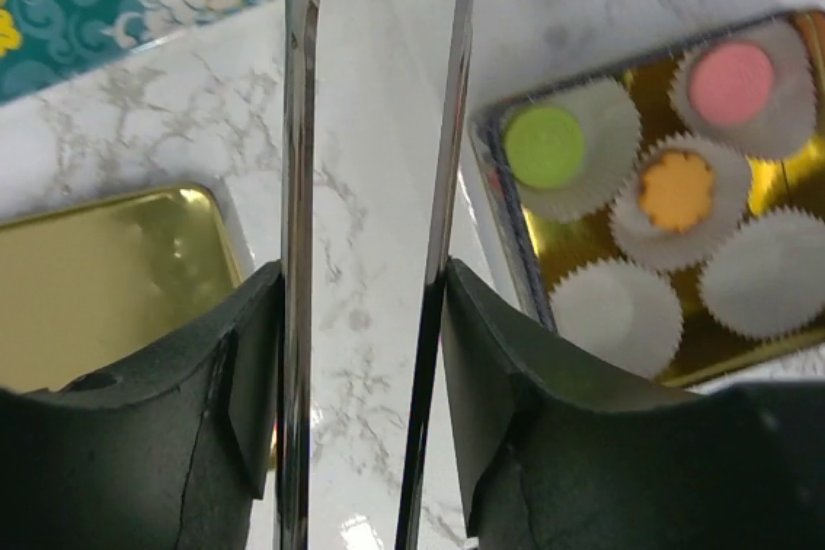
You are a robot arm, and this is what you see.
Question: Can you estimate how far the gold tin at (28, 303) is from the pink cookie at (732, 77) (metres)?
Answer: About 0.41 m, straight-line.

